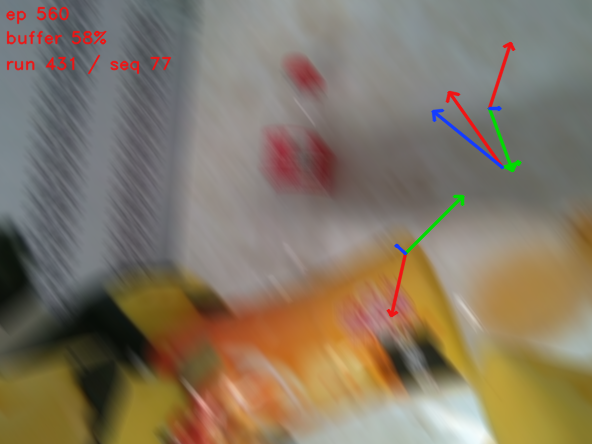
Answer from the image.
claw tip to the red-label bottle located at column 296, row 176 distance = 267 millimetres.
